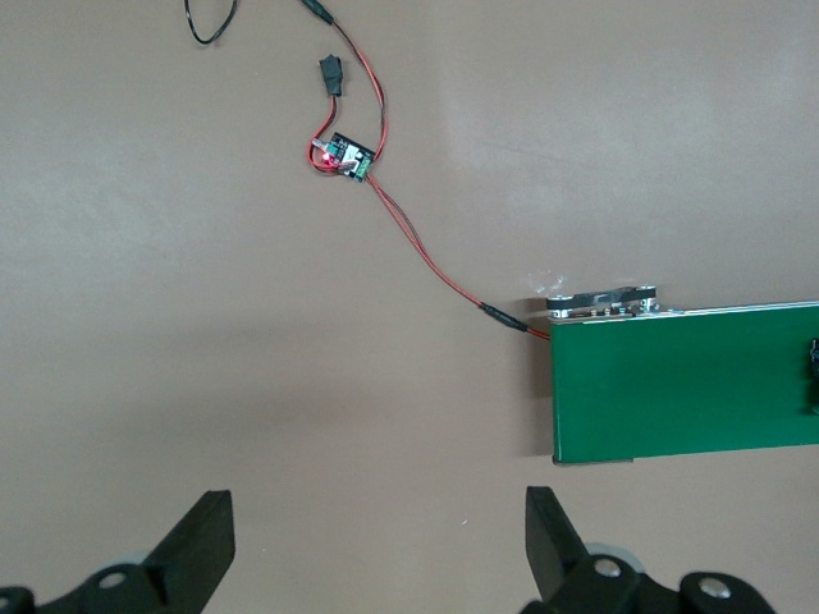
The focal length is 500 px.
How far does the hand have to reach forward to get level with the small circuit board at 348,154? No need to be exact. 15 in
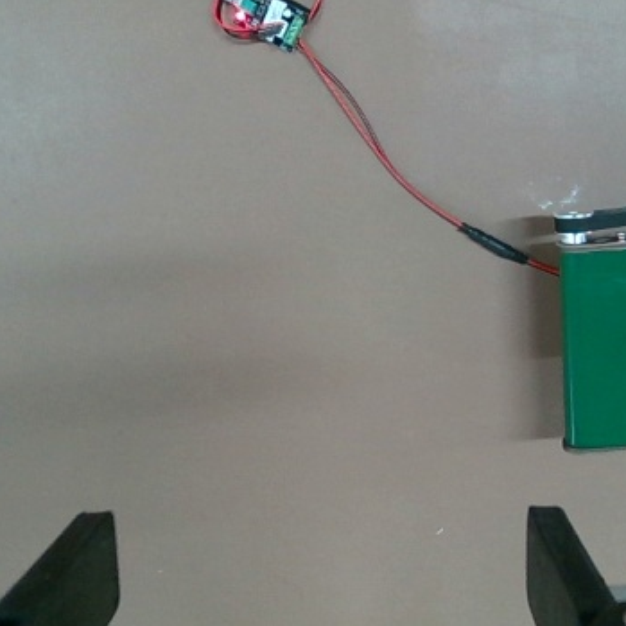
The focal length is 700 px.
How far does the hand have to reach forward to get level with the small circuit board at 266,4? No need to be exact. 15 in
